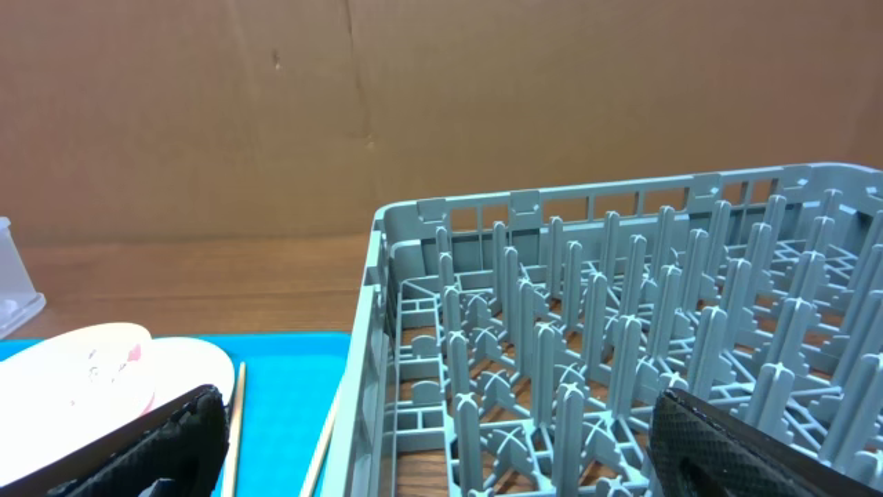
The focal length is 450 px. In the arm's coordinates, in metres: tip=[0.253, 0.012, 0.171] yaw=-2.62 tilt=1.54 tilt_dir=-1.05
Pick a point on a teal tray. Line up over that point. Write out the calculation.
Teal tray: at (289, 401)
Spot straight below the gripper: below the image
Offset right in the image ≈ -0.132 m
Offset up in the image ≈ 0.190 m
Image right, in the arm's axes = (cos(yaw), sin(yaw)) = (cos(-2.62), sin(-2.62)) = (-0.867, -0.498)
Image up, in the arm's axes = (-sin(yaw), cos(yaw)) = (0.498, -0.867)
Move = offset right × image right + offset up × image up = -0.132 × (-0.867, -0.498) + 0.190 × (0.498, -0.867) = (0.209, -0.099) m
Target = tip + move = (0.253, 0.012) + (0.209, -0.099) = (0.462, -0.087) m
Length of the move = √(0.209² + (-0.099)²) = 0.231 m
Lined up already (within 0.02 m)? 0.231 ≥ 0.02, so no
